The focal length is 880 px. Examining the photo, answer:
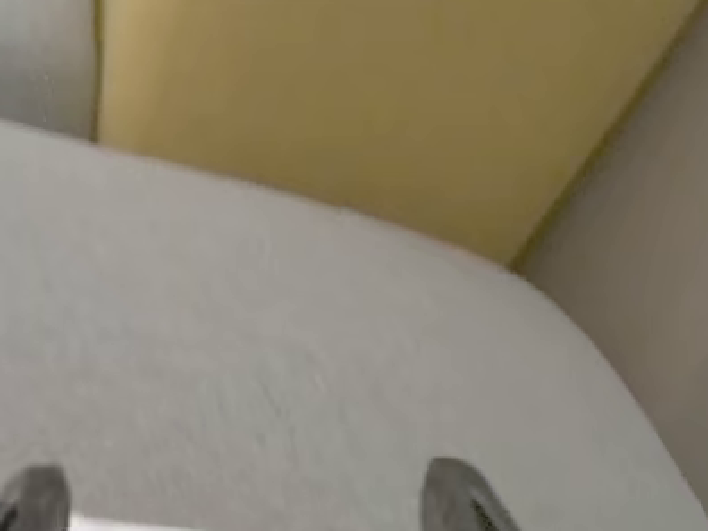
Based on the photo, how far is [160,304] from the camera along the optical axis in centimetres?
35.0

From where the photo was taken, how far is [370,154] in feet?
1.908

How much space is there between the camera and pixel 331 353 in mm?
387

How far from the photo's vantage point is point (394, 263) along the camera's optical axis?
49.1 cm

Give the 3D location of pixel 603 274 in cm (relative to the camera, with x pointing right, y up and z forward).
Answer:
(15.8, -0.8, 59.9)

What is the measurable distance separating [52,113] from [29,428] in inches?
14.23

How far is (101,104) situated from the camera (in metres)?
0.578

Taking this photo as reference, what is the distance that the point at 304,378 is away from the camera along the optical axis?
360 mm

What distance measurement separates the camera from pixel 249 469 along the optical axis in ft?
0.977

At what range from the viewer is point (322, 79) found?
544 millimetres

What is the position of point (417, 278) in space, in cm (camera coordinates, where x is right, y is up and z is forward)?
(3.3, -0.8, 49.4)

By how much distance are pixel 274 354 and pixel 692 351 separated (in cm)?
27.6

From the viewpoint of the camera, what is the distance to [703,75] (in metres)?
0.572

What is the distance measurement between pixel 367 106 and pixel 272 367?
25.0 centimetres

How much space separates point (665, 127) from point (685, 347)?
0.463 ft

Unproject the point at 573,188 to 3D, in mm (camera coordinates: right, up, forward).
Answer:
(147, 49, 644)

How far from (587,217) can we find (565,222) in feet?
0.065
